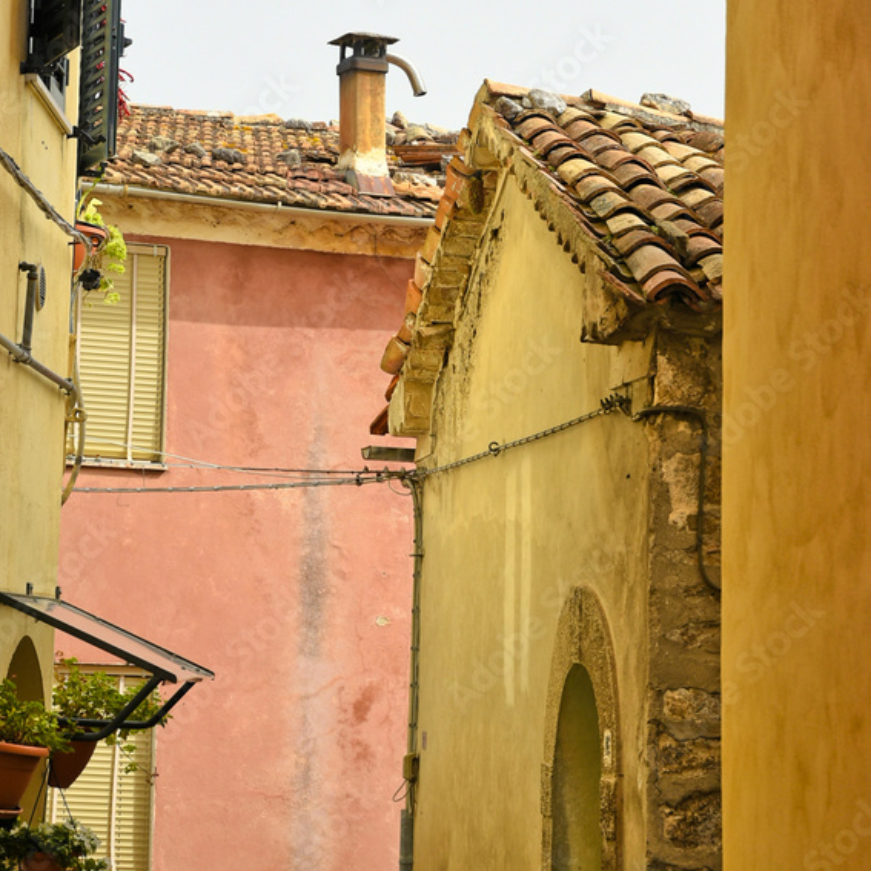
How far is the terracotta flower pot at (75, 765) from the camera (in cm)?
849.2
